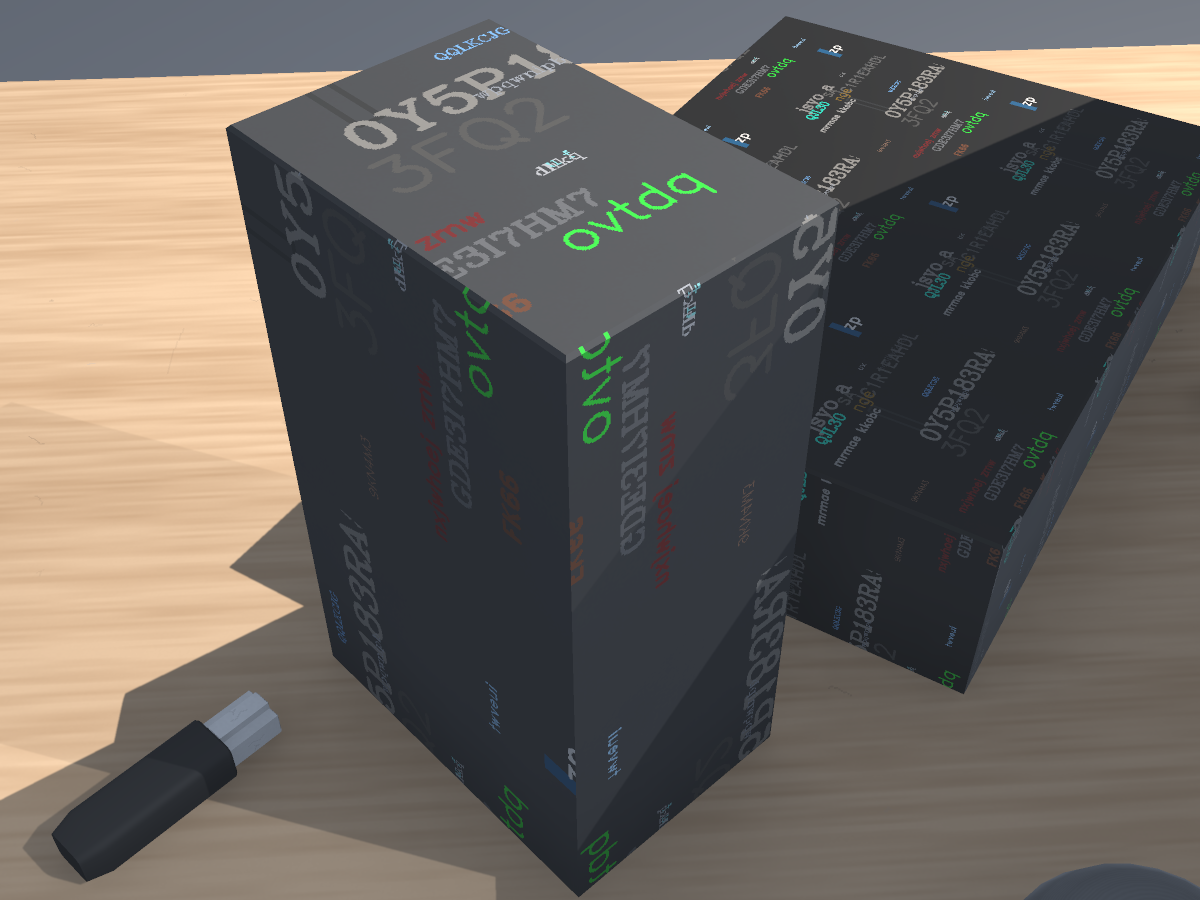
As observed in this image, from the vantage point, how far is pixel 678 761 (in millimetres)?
331

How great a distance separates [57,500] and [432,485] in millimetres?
194

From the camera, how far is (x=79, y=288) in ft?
1.655

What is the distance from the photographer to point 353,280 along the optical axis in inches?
10.40

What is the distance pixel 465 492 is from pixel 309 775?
0.396ft

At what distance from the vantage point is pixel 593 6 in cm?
229.0

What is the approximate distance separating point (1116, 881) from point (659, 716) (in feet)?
0.317

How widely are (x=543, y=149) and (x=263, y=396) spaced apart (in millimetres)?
221

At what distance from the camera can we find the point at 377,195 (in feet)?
0.838

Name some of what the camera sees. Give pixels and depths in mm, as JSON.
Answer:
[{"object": "plug", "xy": [163, 787], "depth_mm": 339}]

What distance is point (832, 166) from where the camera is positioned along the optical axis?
45.7 cm

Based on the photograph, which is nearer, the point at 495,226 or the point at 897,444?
the point at 495,226

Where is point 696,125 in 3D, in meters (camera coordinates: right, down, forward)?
(0.032, -0.108, 0.476)

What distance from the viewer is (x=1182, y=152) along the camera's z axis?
0.463 metres

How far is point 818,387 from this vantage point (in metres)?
0.378

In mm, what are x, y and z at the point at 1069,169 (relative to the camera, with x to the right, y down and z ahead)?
(149, -89, 456)

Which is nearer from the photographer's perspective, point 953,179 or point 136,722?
point 136,722

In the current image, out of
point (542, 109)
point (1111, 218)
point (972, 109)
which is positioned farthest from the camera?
point (972, 109)
